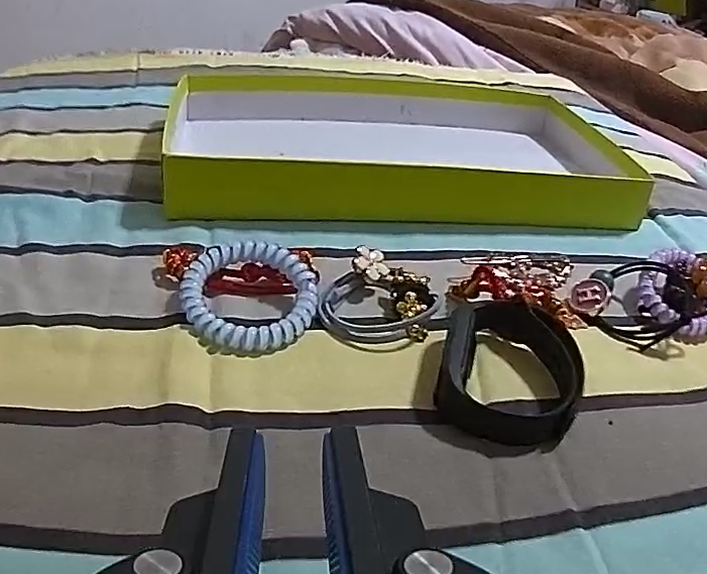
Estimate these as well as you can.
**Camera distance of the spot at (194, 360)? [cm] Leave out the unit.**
22.0

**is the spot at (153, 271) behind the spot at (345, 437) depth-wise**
yes

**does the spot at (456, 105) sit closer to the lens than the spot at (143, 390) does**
no

